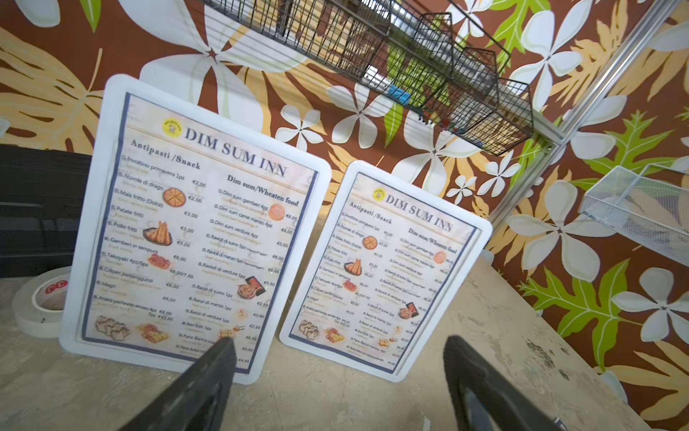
[request] Which way is the framed menus at pixel column 204, row 198 from the hand, and how far along each of the hand's axes? Tell me briefly.
[reply] About 11.0 cm left, 1.2 cm up and 11.3 cm forward.
